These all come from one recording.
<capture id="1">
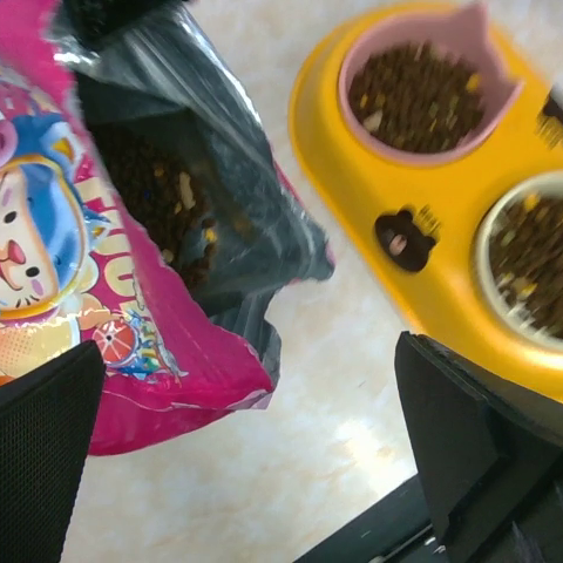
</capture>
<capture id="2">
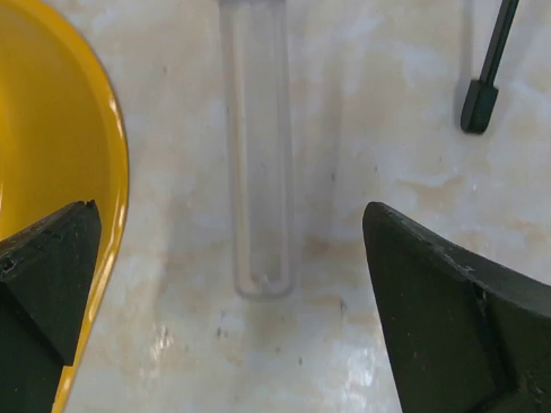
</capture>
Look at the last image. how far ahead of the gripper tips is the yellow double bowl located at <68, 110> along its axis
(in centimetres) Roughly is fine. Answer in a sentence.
I'd say 6 cm.
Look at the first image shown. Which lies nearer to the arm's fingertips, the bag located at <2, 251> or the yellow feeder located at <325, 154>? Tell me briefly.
the bag
